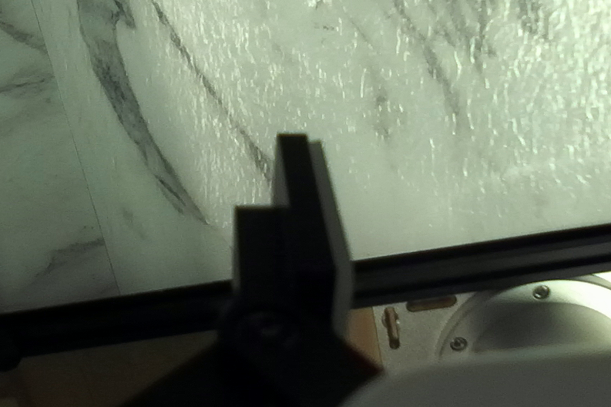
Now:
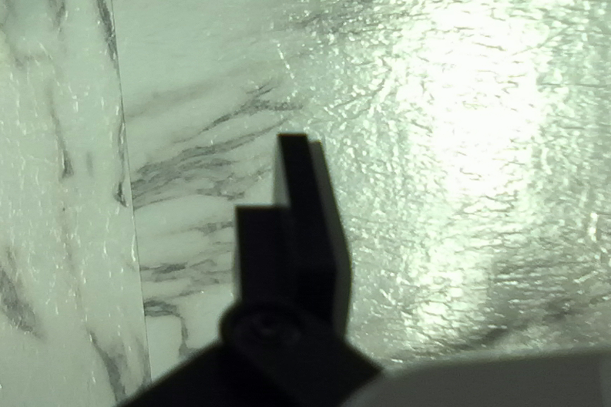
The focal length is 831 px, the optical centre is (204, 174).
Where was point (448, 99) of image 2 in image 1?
out of view
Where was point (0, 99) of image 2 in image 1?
out of view
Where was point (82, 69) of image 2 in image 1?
out of view
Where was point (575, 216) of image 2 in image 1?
out of view
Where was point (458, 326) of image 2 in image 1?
out of view
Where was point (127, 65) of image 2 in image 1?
out of view
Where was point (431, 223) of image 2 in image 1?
out of view
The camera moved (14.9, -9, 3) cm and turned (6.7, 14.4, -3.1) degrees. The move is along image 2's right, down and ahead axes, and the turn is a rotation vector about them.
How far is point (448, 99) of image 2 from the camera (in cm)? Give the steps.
Match in image 1: out of view, so can't triangulate
Depth by eye ≈ 41.0 cm
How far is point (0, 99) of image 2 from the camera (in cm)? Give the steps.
Match in image 1: out of view, so can't triangulate
Depth by eye ≈ 37.9 cm
